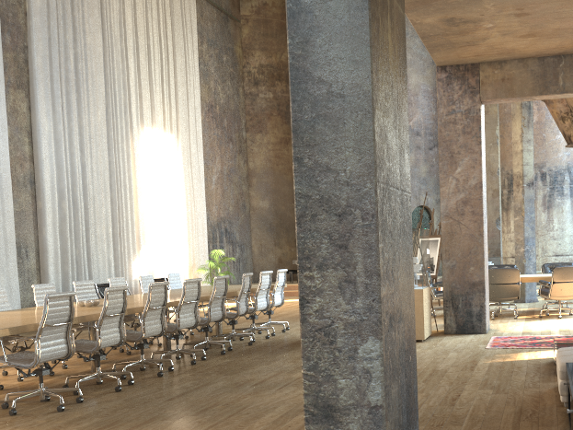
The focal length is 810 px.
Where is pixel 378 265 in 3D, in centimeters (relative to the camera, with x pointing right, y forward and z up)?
(48, 416, -26)

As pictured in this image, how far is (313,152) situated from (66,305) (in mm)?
3843

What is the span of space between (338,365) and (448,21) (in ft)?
20.6

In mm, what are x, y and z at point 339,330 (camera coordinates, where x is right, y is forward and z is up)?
(279, 4206, -603)

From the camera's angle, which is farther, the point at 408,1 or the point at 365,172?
the point at 408,1

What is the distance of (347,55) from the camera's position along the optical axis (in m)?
4.24

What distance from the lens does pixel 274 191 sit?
27.4m

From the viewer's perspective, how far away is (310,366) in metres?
4.25

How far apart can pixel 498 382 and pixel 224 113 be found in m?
19.2

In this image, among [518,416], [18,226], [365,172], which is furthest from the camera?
[18,226]

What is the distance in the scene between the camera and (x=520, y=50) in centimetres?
1092

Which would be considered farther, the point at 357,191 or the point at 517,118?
the point at 517,118

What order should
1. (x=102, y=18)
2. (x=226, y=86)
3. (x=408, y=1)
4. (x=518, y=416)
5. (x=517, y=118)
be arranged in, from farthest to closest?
(x=226, y=86)
(x=102, y=18)
(x=517, y=118)
(x=408, y=1)
(x=518, y=416)

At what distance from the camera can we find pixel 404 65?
517cm

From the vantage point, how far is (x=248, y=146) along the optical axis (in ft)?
89.4

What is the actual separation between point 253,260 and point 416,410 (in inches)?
869

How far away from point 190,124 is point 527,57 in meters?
12.8

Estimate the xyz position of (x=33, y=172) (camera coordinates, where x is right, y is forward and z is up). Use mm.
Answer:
(-4800, 16029, 767)

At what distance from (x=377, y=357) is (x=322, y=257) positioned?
1.97 feet

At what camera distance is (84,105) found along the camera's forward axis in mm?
17651

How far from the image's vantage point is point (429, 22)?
9.51 metres

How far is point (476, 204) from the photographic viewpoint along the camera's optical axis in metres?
11.5

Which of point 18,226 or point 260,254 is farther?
point 260,254
